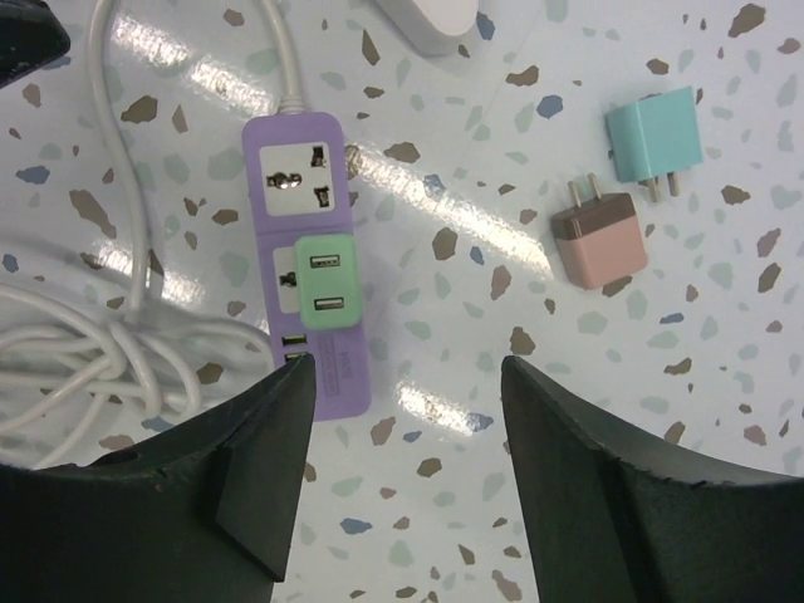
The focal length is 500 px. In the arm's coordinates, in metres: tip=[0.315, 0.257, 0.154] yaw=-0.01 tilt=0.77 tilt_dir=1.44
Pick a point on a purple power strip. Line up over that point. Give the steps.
Purple power strip: at (339, 351)
Spot straight below the gripper: (382, 311)
Offset right in the picture ≈ -0.024 m
Offset up in the picture ≈ -0.017 m
Picture right, in the arm's axes = (cos(yaw), sin(yaw)) = (cos(-0.01), sin(-0.01)) = (1.000, -0.010)
Picture up, in the arm's axes = (-sin(yaw), cos(yaw)) = (0.010, 1.000)
Move = offset right * picture right + offset up * picture up = -0.024 * (1.000, -0.010) + (-0.017) * (0.010, 1.000) = (-0.024, -0.017) m
Target = tip + move = (0.315, 0.257) + (-0.024, -0.017) = (0.291, 0.240) m
Length of the move = sqrt((-0.024)^2 + (-0.017)^2) = 0.029 m
Lined up already (within 0.02 m)? 0.029 >= 0.02, so no
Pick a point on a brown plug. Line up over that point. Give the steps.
Brown plug: at (598, 235)
Spot straight below the gripper: (382, 311)
Offset right in the picture ≈ 0.118 m
Offset up in the picture ≈ 0.043 m
Picture right, in the arm's axes = (cos(yaw), sin(yaw)) = (cos(-0.01), sin(-0.01)) = (1.000, -0.010)
Picture up, in the arm's axes = (-sin(yaw), cos(yaw)) = (0.010, 1.000)
Move = offset right * picture right + offset up * picture up = 0.118 * (1.000, -0.010) + 0.043 * (0.010, 1.000) = (0.118, 0.042) m
Target = tip + move = (0.315, 0.257) + (0.118, 0.042) = (0.433, 0.299) m
Length of the move = sqrt(0.118^2 + 0.042^2) = 0.125 m
Lined up already (within 0.02 m)? 0.125 >= 0.02, so no
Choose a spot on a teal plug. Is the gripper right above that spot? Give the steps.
Teal plug: at (655, 135)
Spot straight below the gripper: (382, 311)
Offset right in the picture ≈ 0.146 m
Offset up in the picture ≈ 0.097 m
Picture right, in the arm's axes = (cos(yaw), sin(yaw)) = (cos(-0.01), sin(-0.01)) = (1.000, -0.010)
Picture up, in the arm's axes = (-sin(yaw), cos(yaw)) = (0.010, 1.000)
Move = offset right * picture right + offset up * picture up = 0.146 * (1.000, -0.010) + 0.097 * (0.010, 1.000) = (0.147, 0.096) m
Target = tip + move = (0.315, 0.257) + (0.147, 0.096) = (0.462, 0.353) m
Length of the move = sqrt(0.147^2 + 0.096^2) = 0.176 m
Lined up (within 0.02 m)? 0.176 >= 0.02, so no
